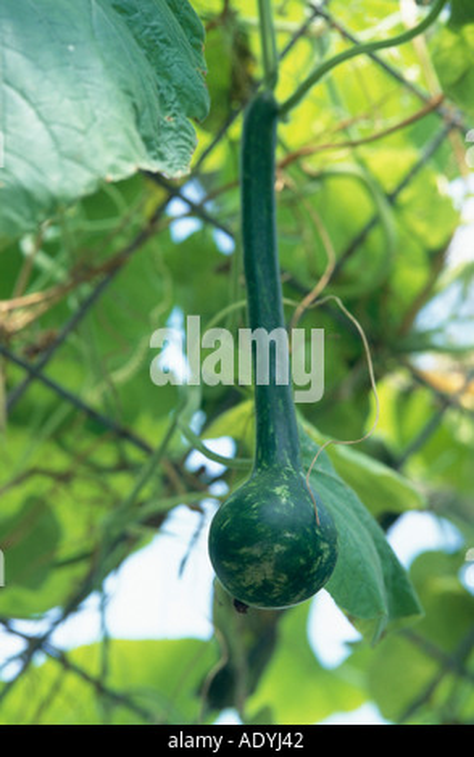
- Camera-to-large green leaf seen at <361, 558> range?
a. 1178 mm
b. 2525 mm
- a. 1178 mm
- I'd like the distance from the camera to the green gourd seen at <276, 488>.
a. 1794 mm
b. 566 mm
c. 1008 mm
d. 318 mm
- c. 1008 mm
